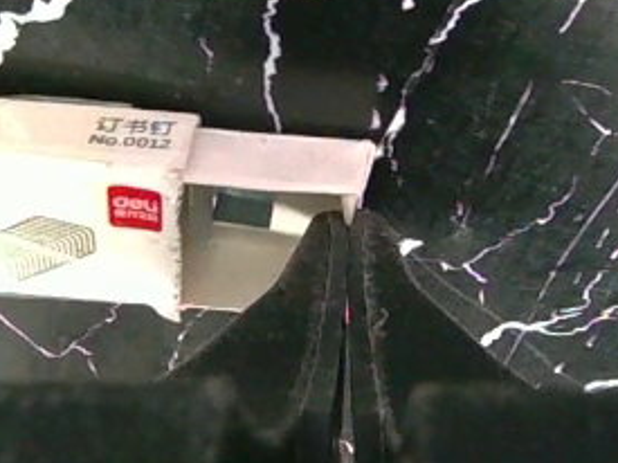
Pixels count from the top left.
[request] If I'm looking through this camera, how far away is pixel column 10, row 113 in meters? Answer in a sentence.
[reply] The depth is 0.139 m.
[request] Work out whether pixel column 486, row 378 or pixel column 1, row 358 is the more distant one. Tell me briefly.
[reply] Pixel column 1, row 358, I'd say.
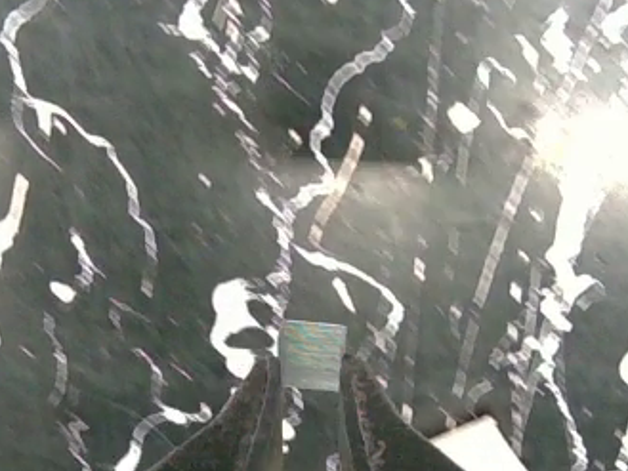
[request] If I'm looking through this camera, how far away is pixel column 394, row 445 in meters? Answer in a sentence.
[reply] The depth is 0.098 m.
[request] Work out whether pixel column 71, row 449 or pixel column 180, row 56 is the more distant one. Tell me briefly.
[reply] Pixel column 71, row 449, I'd say.
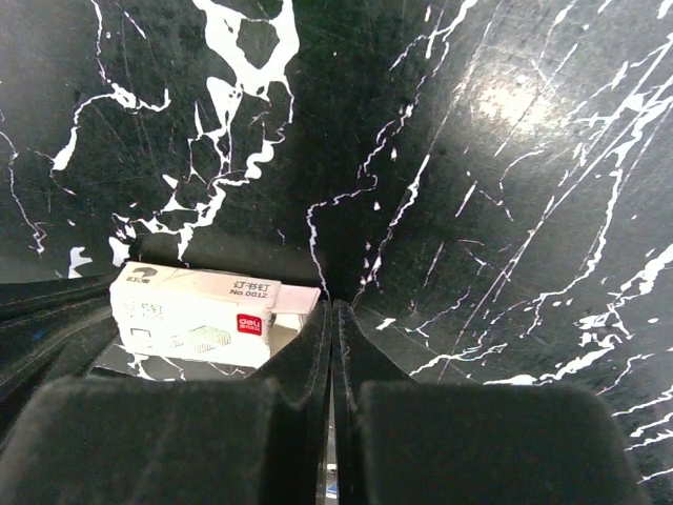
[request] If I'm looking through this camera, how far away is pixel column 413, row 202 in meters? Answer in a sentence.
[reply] The depth is 0.117 m.
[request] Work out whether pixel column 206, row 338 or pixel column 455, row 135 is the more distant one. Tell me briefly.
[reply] Pixel column 206, row 338, I'd say.
